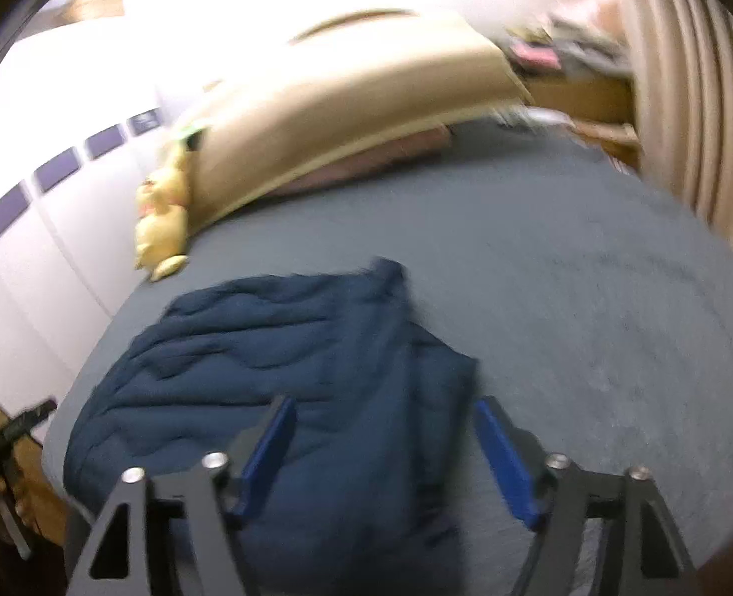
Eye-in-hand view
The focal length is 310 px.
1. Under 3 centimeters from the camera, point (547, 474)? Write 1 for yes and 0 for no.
0
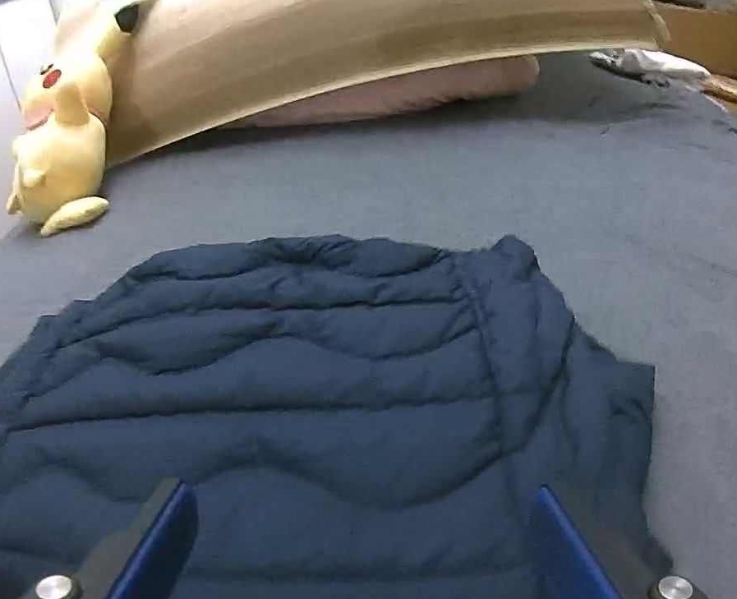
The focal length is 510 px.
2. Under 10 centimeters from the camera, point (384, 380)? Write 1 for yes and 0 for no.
0
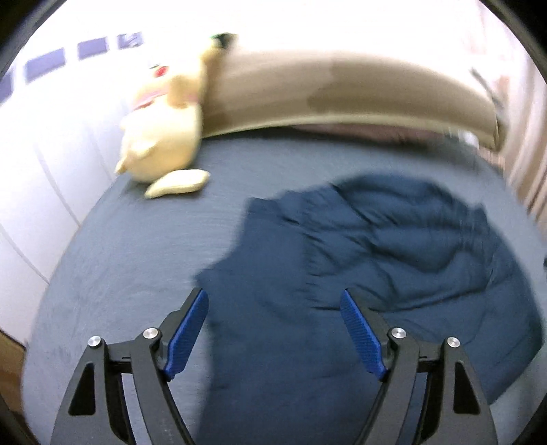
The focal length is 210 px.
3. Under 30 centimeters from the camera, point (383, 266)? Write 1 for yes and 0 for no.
1
